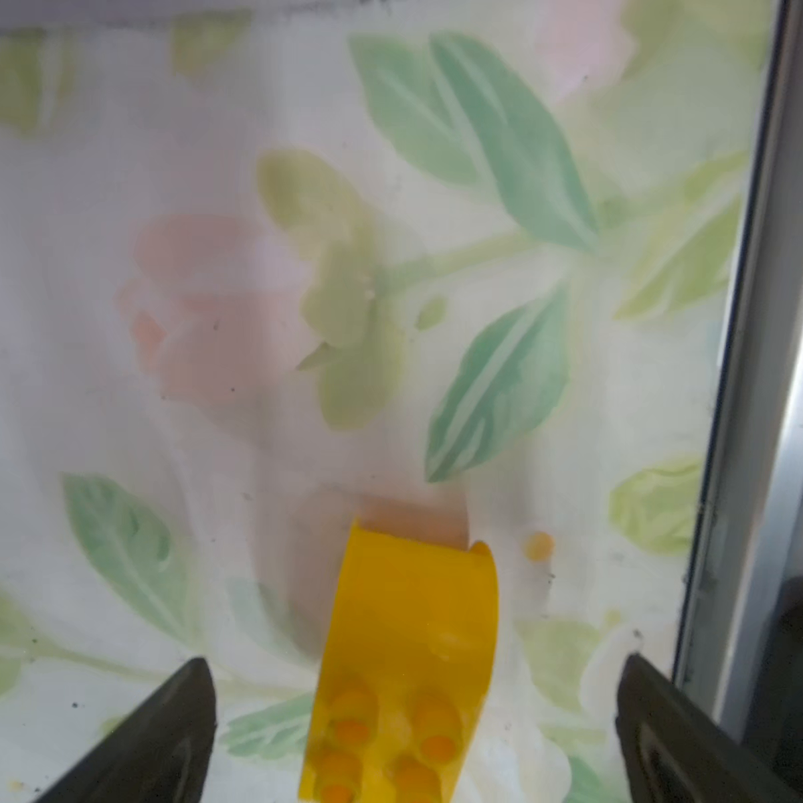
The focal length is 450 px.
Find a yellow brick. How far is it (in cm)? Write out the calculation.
Pixel: (415, 610)
Endpoints: (323, 658), (489, 690)
Size in pixels = √((489 - 323)² + (690 - 658)²) = 169 px
True size ≈ 3.6 cm
Distance = focal length × true size / size in pixels = 450 × 3.6 / 169 = 9.6 cm
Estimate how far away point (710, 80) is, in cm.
9.1
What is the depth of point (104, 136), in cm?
9.6
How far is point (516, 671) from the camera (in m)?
0.141
